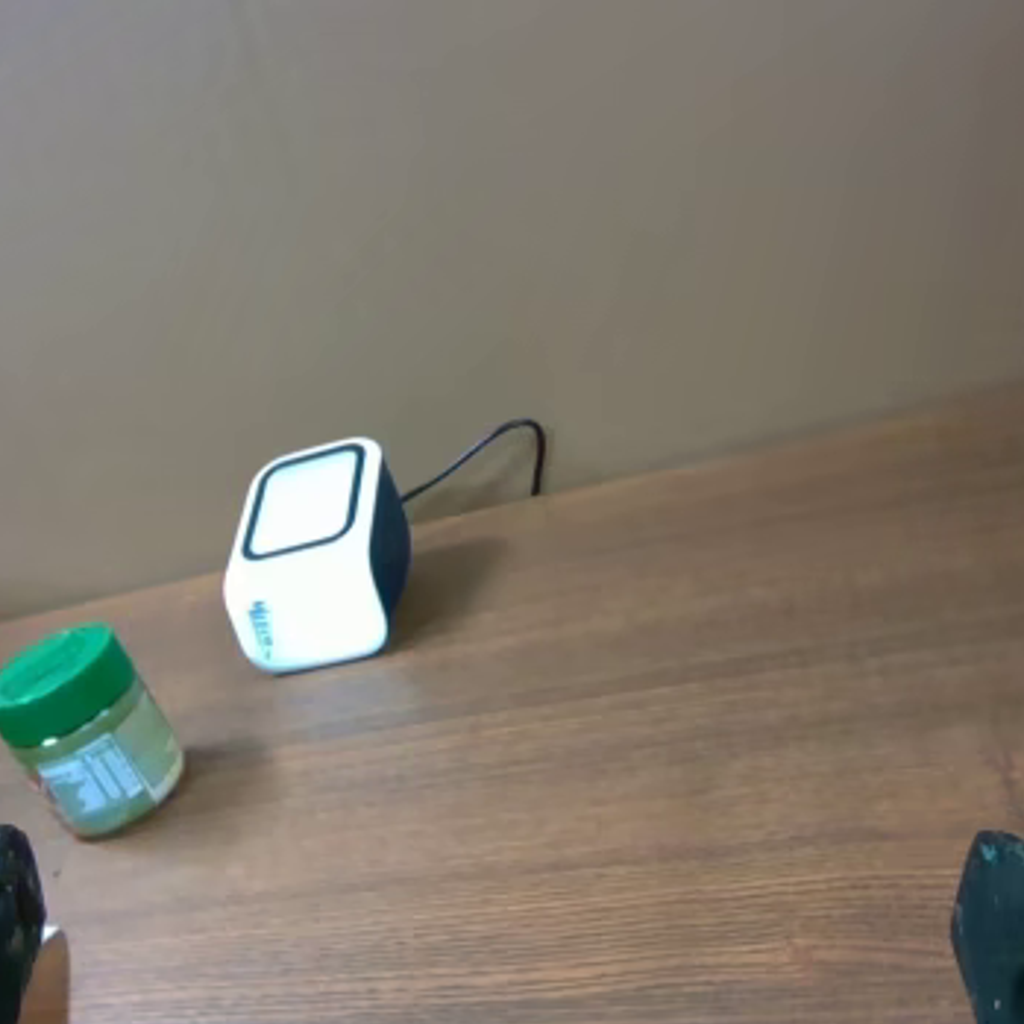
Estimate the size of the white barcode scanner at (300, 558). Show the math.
True span ≈ 10.5 cm
Endpoints: (228, 573), (410, 537)
Span in pixels = √((410 - 228)² + (573 - 537)²) = 186 px
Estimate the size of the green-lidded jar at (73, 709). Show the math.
True span ≈ 9.8 cm
Endpoints: (31, 645), (143, 814)
Span in pixels = √((143 - 31)² + (814 - 645)²) = 203 px
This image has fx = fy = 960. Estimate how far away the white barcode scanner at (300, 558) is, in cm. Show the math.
Distance = focal length · true span / span in pixels = 960 · 10.5 / 186 = 54.2 cm
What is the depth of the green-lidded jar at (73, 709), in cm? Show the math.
Distance = focal length · true span / span in pixels = 960 · 9.8 / 203 = 46.3 cm
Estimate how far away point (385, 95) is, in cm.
55.0
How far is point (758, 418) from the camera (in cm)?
60.9
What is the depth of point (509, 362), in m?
0.616
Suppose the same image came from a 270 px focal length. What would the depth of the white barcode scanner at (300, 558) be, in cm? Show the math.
Distance = focal length · true span / span in pixels = 270 · 10.5 / 186 = 15.2 cm
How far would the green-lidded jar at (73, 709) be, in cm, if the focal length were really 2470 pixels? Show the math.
Distance = focal length · true span / span in pixels = 2470 · 9.8 / 203 = 119.2 cm
